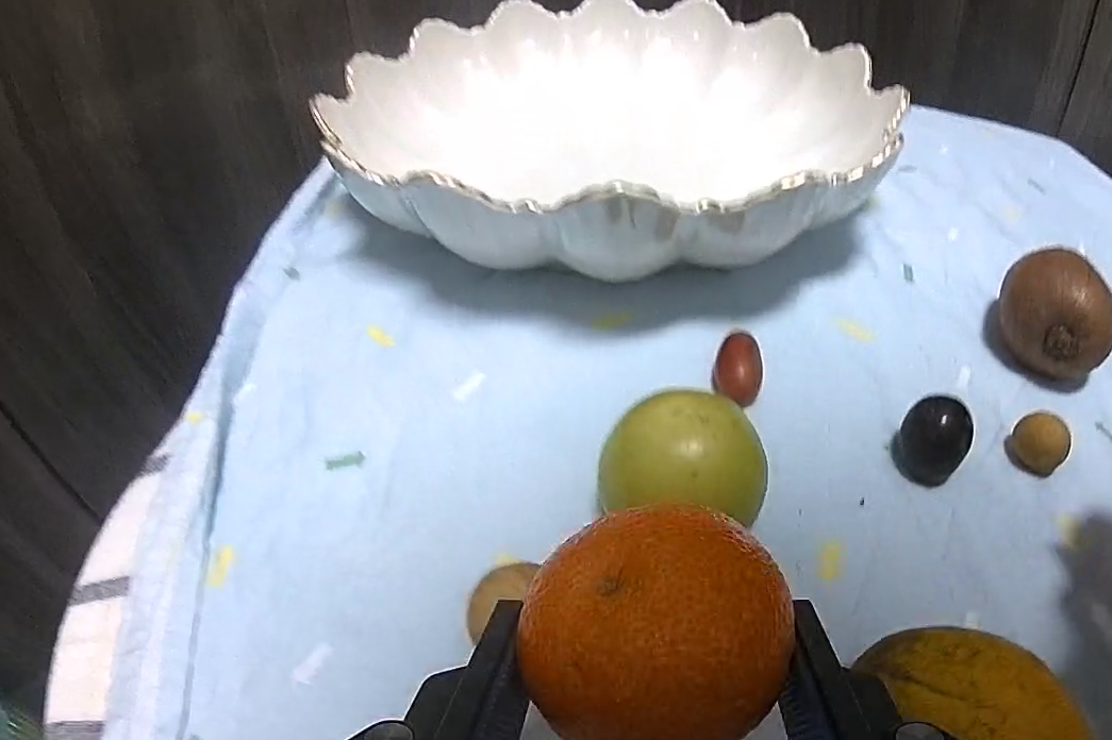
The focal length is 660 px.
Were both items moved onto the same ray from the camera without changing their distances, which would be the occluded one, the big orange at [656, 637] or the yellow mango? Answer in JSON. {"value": "the yellow mango"}
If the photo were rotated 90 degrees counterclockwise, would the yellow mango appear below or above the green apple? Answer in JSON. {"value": "above"}
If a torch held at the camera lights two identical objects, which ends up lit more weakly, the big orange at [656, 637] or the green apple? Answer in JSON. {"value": "the green apple"}
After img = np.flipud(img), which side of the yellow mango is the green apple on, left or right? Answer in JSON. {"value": "left"}
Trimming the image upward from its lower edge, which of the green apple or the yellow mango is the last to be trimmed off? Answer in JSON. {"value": "the green apple"}
